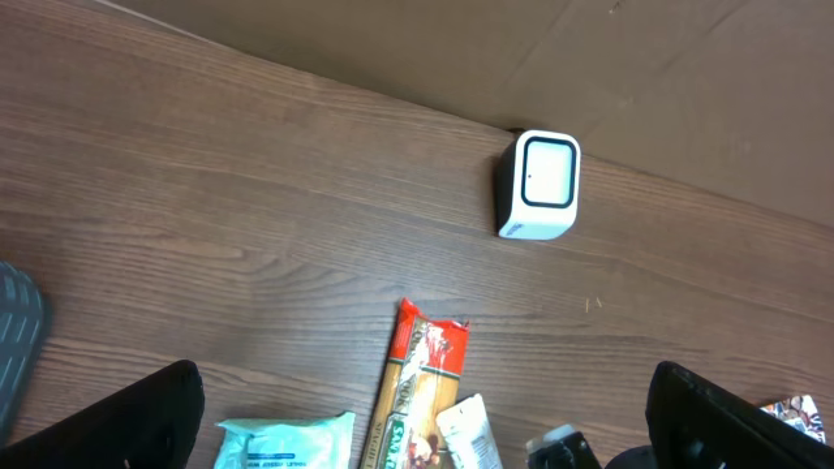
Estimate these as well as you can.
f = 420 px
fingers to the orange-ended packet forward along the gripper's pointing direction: 27.3 cm
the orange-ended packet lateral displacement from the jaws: right by 0.4 cm
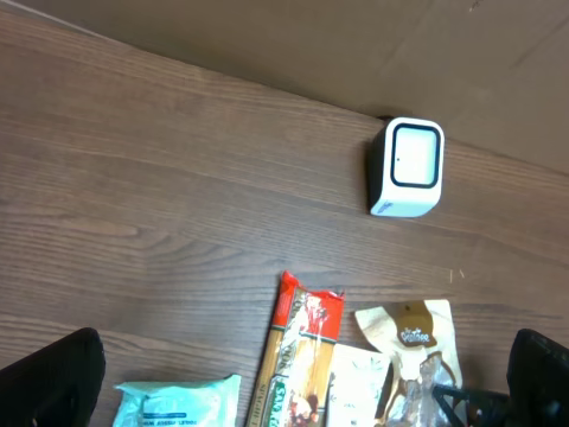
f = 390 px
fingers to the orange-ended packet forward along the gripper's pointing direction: 24.6 cm
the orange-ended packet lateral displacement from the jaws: left by 0.7 cm
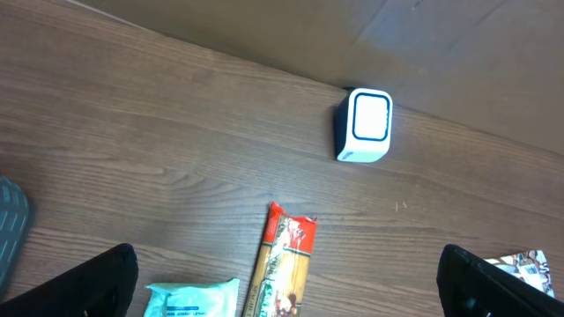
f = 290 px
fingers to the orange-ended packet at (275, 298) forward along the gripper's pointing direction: 22.2 cm
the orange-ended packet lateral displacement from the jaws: left by 1.3 cm
